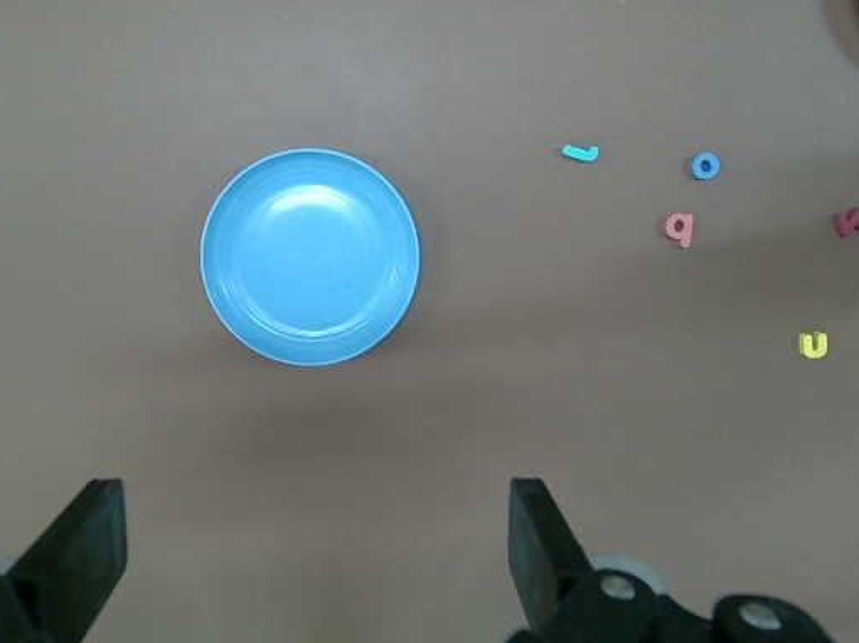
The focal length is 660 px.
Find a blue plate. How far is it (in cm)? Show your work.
Position in the image: (309, 238)
Endpoints: (201, 256), (418, 256)
Size in the image = 418 - 201 = 217 px
Physical size ≈ 19.7 cm
Depth = focal length * physical size / size in the image = 660 * 19.7 / 217 = 59.9 cm
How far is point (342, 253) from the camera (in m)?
0.608
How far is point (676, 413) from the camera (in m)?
0.638
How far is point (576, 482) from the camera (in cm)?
64.3
